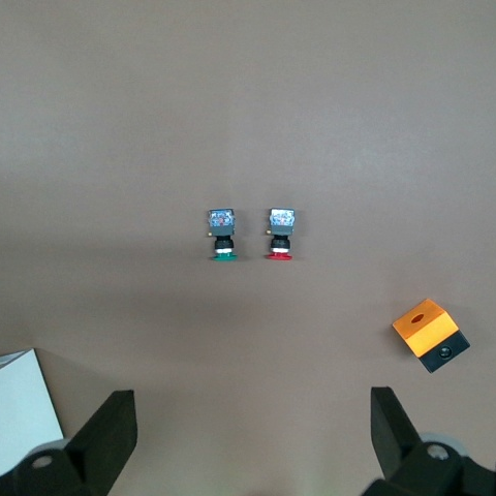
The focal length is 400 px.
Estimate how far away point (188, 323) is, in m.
0.651
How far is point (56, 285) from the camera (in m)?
0.644
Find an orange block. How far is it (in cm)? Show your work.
Location: (426, 324)
Opposite edges: (405, 341), (446, 311)
Apparent span = √((446 − 405)² + (341 − 311)²) = 51 px
Actual span ≈ 7.2 cm
Distance from the camera = focal length × actual span ÷ apparent span = 400 × 7.2 ÷ 51 = 56.5 cm
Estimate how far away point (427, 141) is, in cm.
60.0
